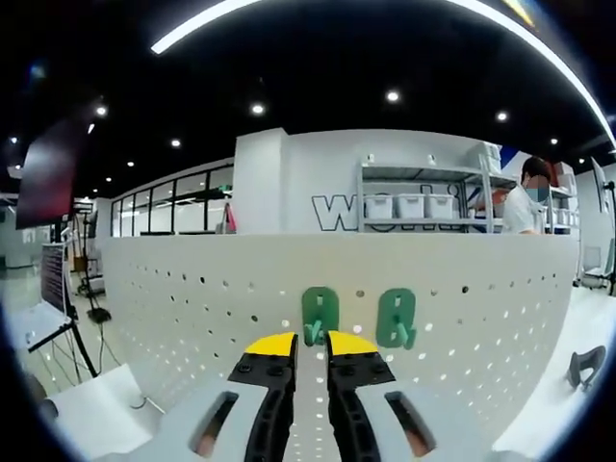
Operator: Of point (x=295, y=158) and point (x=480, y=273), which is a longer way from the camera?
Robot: point (x=295, y=158)
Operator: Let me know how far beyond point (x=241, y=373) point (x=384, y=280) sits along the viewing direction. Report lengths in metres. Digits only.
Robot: 0.06
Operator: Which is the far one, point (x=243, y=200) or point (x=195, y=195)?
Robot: point (x=195, y=195)
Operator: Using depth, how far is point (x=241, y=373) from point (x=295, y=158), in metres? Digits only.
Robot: 2.87
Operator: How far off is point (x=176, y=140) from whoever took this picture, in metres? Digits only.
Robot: 2.46
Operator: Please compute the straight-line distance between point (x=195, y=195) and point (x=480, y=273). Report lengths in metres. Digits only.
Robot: 4.31
